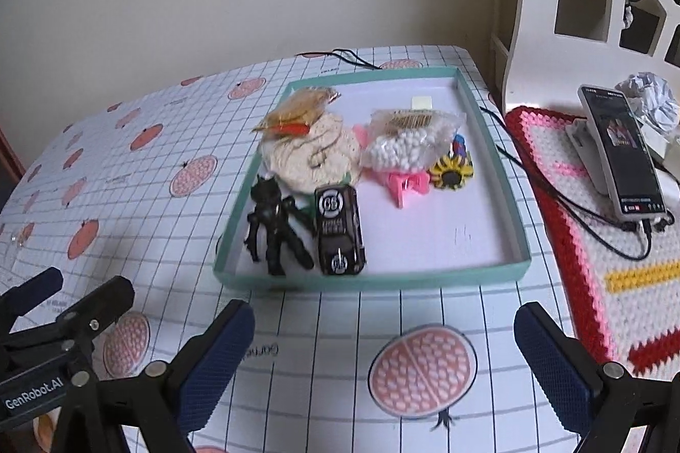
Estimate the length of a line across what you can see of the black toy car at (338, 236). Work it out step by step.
Physical size ≈ 6.5 cm
Opposite edges: (331, 186), (344, 275)
Size in pixels = √((344 - 331)² + (275 - 186)²) = 90 px
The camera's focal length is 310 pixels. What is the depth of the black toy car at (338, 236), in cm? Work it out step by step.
Distance = focal length · physical size / size in pixels = 310 · 6.5 / 90 = 22.4 cm
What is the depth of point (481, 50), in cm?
58.4
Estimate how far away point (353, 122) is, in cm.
35.8
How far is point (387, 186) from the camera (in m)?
0.28
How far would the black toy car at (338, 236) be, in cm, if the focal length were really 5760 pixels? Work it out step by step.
Distance = focal length · physical size / size in pixels = 5760 · 6.5 / 90 = 416.0 cm
